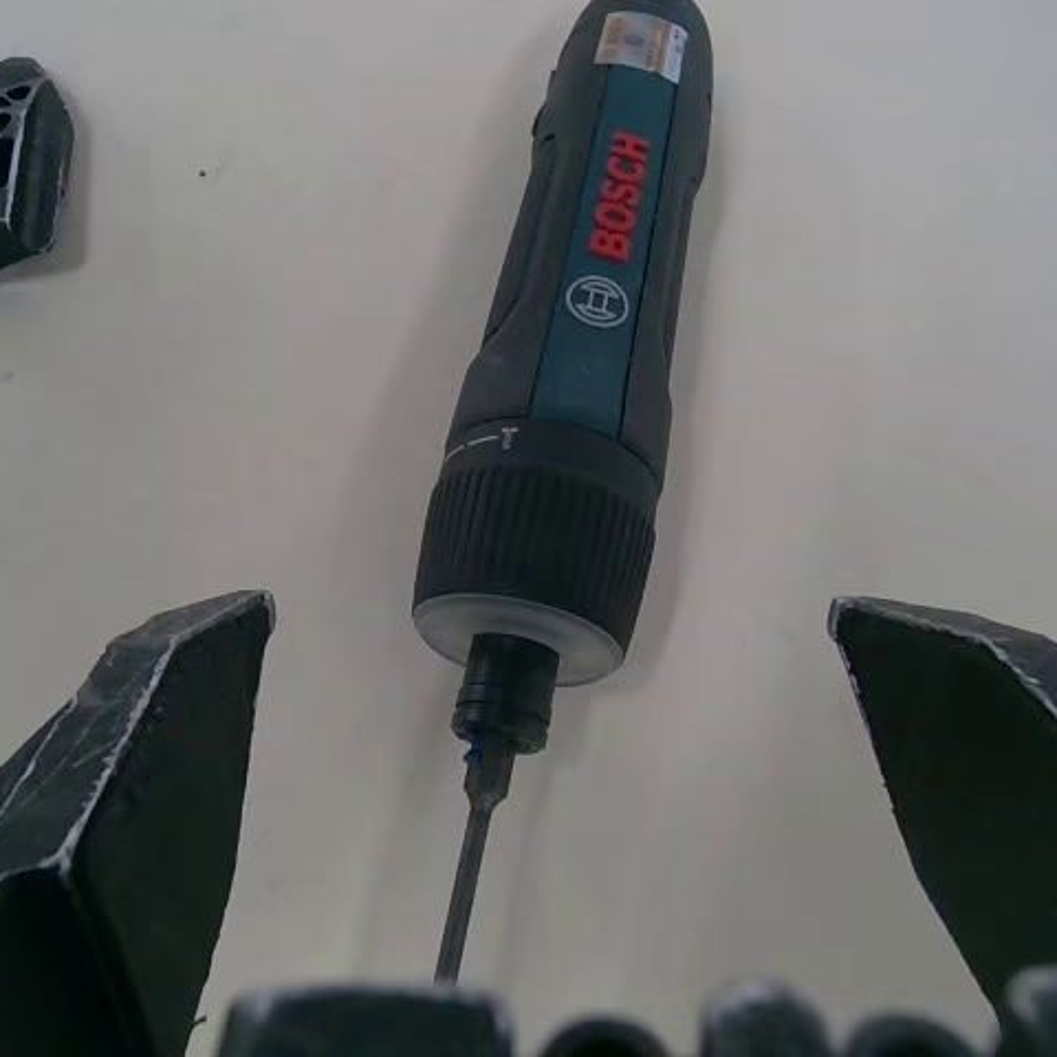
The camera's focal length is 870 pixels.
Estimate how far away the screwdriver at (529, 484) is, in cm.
14.4
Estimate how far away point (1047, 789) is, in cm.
6.7
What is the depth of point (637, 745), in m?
0.15
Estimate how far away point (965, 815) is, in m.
0.08
